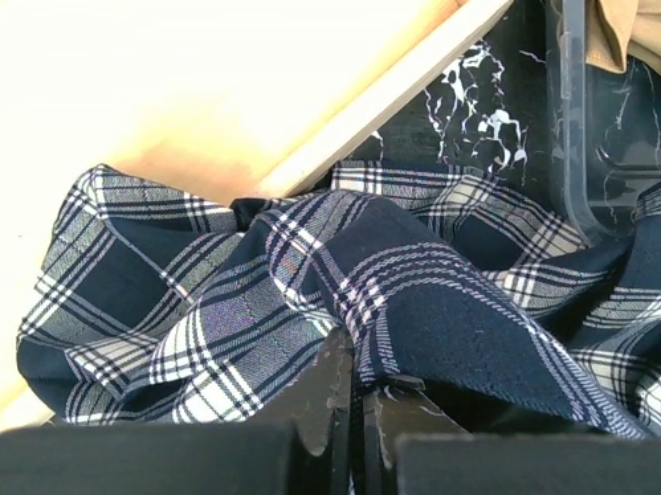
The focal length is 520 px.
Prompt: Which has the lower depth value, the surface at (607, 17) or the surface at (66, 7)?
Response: the surface at (607, 17)

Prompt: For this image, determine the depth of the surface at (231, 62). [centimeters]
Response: about 36.3 cm

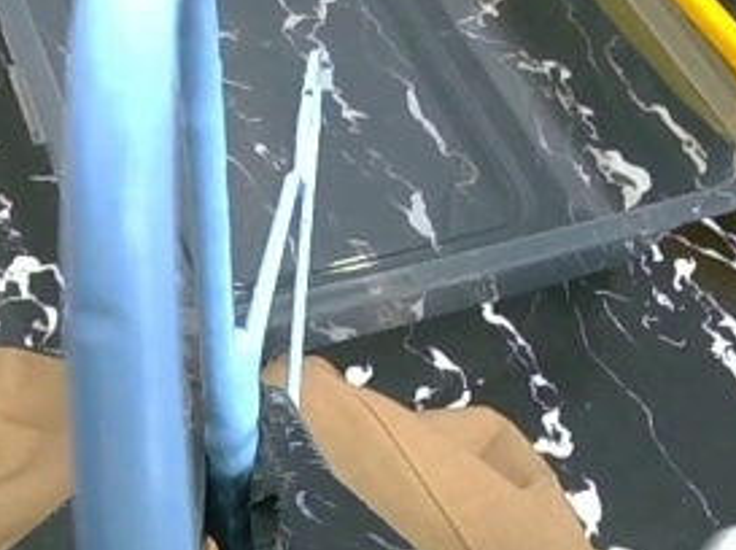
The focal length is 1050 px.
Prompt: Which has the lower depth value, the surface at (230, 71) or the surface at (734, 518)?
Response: the surface at (734, 518)

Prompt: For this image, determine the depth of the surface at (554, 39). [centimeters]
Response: about 61.0 cm

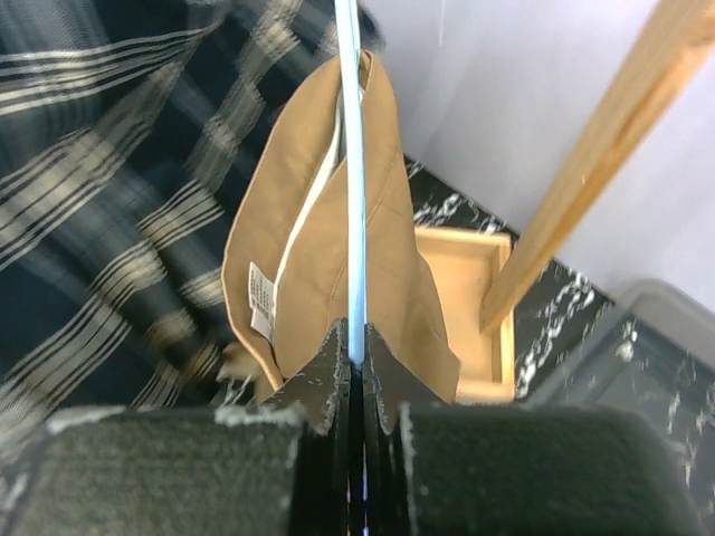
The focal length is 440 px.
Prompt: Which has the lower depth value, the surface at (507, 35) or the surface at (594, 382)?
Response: the surface at (507, 35)

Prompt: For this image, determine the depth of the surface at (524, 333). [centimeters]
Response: about 61.3 cm

